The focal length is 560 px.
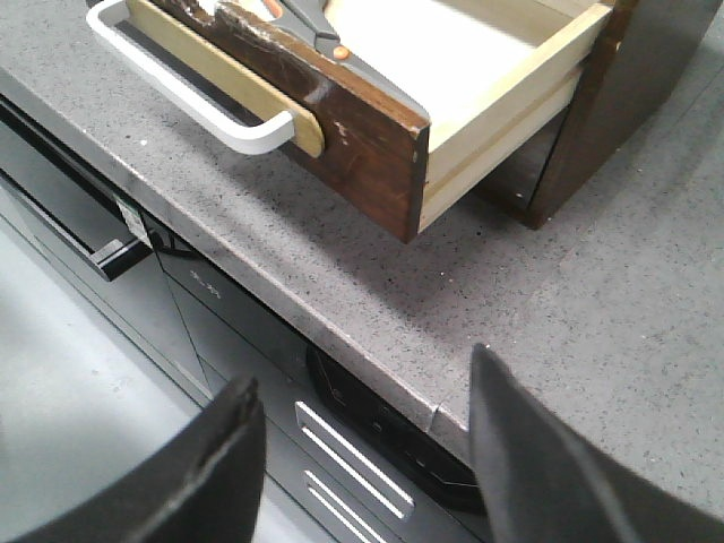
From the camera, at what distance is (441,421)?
13.81 inches

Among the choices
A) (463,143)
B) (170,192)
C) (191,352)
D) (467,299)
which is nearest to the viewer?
(463,143)

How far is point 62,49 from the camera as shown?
0.565 metres

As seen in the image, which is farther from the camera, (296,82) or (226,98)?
(226,98)

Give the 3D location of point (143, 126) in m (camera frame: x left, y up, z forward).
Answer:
(0.191, 0.117, 0.498)

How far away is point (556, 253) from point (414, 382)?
0.158 m

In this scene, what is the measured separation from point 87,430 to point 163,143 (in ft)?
3.150

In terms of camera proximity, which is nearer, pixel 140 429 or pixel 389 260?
pixel 389 260

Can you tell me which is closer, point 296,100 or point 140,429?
point 296,100

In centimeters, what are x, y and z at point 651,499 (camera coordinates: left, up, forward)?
(-3.5, -2.9, 6.7)

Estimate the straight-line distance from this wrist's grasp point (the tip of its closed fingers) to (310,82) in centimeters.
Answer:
18.2

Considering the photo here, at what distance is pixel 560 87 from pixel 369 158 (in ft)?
0.449

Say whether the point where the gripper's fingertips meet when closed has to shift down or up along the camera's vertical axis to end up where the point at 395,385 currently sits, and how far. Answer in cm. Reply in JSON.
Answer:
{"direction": "down", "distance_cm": 5.0}

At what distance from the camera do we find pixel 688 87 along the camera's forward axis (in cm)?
56.6

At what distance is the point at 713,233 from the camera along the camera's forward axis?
447 mm

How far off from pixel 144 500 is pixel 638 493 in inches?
2.40

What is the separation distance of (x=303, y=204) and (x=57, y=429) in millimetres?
1058

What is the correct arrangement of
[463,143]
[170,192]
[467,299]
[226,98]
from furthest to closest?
[170,192] > [467,299] > [226,98] > [463,143]

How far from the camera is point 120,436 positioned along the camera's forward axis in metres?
1.205

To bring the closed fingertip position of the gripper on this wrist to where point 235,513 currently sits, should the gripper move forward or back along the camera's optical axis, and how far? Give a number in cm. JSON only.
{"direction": "back", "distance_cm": 2.4}

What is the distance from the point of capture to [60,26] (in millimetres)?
589

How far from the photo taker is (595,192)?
0.468 m

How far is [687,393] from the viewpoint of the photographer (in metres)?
0.360

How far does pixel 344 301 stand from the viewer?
0.393 metres

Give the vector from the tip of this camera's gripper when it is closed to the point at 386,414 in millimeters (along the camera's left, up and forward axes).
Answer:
(-20, -98, 349)

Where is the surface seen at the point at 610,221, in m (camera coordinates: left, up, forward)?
(-0.202, 0.030, 0.449)

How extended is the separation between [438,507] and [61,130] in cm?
49.7
